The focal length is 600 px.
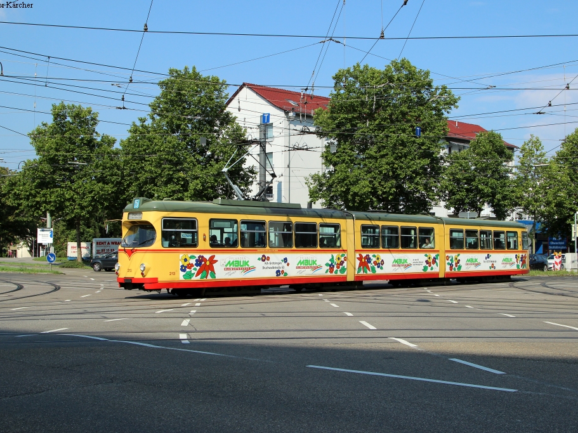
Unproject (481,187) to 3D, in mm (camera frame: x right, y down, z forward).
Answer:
(14914, -2266, 46604)

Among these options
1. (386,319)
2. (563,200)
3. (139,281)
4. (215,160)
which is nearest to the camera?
(386,319)

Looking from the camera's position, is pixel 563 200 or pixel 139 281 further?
pixel 563 200

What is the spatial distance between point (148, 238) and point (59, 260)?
158 ft

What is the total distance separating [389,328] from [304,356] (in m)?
3.57

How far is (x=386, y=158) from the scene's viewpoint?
36.3 metres

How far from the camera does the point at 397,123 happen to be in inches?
1439

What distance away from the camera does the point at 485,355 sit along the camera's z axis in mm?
8397

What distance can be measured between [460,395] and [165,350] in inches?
171

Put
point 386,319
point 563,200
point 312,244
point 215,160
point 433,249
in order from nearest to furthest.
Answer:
point 386,319, point 312,244, point 433,249, point 215,160, point 563,200

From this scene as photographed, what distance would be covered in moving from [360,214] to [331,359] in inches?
613

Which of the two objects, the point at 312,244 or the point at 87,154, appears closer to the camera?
the point at 312,244

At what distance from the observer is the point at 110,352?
27.6ft

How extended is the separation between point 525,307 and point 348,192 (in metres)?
22.0

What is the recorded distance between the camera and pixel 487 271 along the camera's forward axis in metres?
28.3

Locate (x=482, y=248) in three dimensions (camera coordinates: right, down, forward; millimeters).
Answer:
(8990, 1473, 27909)

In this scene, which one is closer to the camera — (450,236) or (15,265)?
(450,236)

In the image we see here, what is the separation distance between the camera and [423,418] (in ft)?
17.0

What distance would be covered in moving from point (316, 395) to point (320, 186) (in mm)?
33619

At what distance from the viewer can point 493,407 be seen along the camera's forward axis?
5.57 m

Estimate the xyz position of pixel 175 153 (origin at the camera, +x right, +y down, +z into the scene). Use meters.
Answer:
(-7.34, -4.06, 39.09)

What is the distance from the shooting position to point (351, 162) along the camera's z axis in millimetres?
37362

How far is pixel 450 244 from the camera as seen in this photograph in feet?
86.8
